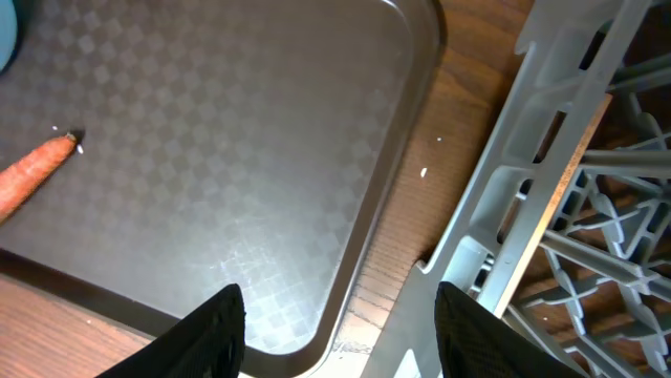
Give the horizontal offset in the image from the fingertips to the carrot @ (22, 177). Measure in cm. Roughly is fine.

Left 23 cm.

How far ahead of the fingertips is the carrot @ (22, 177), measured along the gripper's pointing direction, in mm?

155 mm.

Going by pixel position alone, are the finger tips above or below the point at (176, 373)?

Above.

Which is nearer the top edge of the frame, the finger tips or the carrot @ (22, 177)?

The carrot @ (22, 177).

